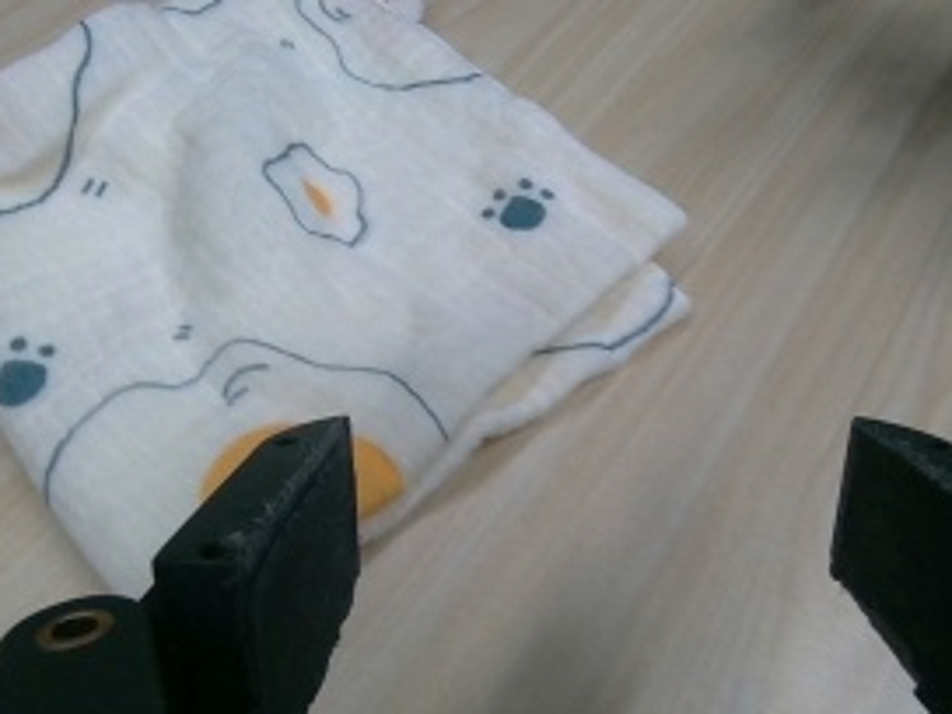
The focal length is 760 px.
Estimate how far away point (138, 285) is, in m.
0.166
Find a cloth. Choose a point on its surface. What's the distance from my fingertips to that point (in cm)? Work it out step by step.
Where the fingertips would meet: at (596, 470), depth ≈ 11.4 cm
Cloth: at (264, 246), depth ≈ 16.7 cm
Forward = object depth - fingertip depth = 16.7 - 11.4 = 5.3 cm
Right of the fingertips ≈ -6.9 cm
Down from the fingertips ≈ -4.6 cm
Distance = sqrt(forward^2 + right^2 + down^2) = sqrt(5.3^2 + (-6.9)^2 + (-4.6)^2) = 9.8 cm
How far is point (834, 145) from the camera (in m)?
0.238
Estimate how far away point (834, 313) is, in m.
0.201
